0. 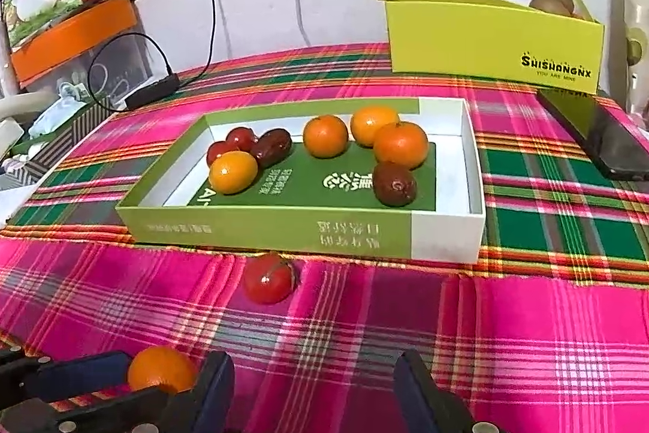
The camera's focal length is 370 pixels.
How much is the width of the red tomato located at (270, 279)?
It's about 2.9 centimeters across.

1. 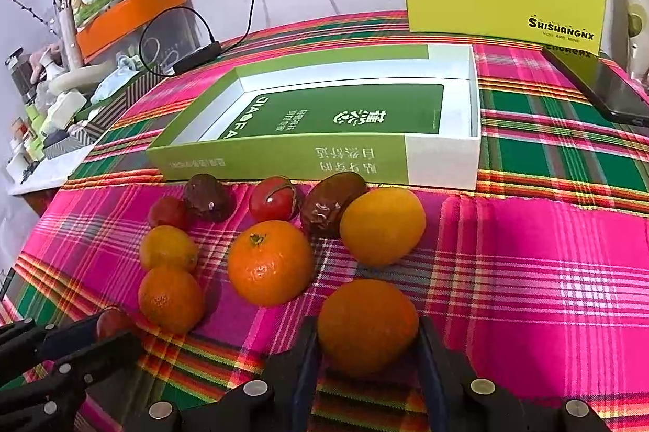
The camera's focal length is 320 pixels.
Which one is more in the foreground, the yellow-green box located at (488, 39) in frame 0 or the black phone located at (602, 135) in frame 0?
Pretty sure it's the black phone.

